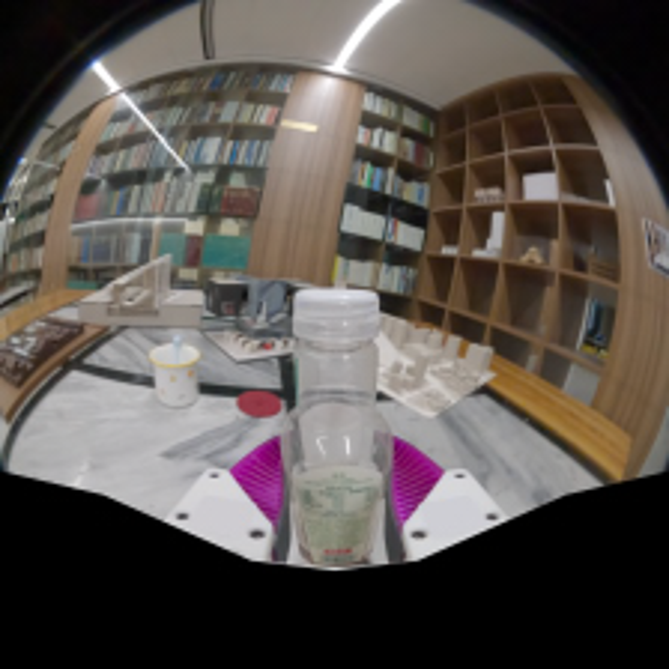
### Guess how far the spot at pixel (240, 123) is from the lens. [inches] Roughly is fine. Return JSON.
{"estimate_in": 67}

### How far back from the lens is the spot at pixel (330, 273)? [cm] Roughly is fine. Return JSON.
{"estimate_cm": 234}

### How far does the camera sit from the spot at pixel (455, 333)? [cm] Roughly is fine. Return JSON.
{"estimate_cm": 239}

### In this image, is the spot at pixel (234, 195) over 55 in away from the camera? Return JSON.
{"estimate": true}

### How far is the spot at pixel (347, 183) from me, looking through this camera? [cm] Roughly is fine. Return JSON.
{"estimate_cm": 219}

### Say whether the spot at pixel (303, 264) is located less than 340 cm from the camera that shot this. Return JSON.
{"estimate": true}

